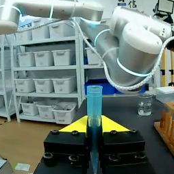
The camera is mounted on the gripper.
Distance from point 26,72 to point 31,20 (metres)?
Around 1.072m.

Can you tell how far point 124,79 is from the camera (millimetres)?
Around 373mm.

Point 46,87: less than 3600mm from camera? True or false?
True.

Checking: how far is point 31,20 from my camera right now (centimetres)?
Around 254.3cm.

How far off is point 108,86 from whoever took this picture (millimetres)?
Around 1975mm.

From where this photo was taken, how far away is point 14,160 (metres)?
Around 1.282m.

